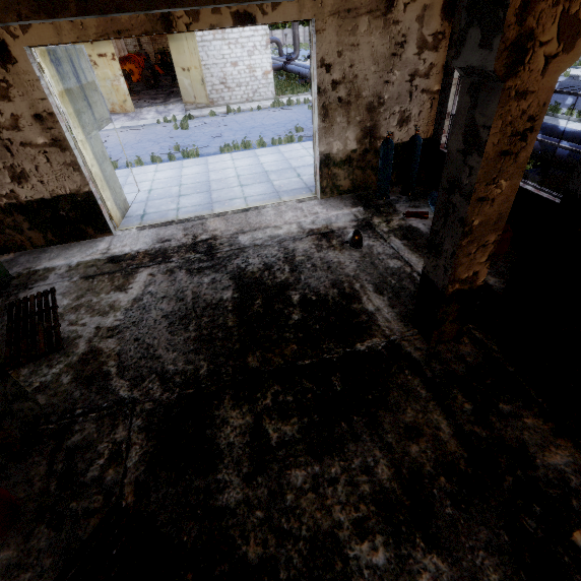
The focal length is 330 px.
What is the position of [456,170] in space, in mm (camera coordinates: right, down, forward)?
(1778, -1284, 3474)

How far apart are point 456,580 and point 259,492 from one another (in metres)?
1.92

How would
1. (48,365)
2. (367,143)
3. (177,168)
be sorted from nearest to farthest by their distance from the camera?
(48,365)
(367,143)
(177,168)

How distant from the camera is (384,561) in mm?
2903

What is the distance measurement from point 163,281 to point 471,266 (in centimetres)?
552

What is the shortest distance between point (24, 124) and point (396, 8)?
8112mm

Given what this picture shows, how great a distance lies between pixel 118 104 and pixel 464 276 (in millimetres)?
25082

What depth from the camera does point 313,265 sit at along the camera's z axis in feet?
21.8

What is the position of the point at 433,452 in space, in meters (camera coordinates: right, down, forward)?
(1.60, 1.82, 3.60)

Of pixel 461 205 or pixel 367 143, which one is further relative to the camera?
pixel 367 143

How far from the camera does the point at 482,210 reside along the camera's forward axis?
11.4 feet

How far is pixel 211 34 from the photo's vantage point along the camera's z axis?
833 inches

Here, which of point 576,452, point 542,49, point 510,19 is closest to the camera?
point 510,19

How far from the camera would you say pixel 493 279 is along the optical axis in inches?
230

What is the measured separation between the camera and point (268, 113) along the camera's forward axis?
1985 cm

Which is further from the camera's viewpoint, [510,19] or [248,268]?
[248,268]

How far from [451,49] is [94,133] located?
8.82 meters

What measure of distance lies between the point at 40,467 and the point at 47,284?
14.3 ft

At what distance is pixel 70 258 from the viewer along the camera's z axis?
7716 millimetres

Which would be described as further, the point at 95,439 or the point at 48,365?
the point at 48,365

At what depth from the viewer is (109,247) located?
799 centimetres

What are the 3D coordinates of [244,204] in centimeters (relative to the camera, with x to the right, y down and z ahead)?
(-135, -250, 956)

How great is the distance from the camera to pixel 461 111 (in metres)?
3.24
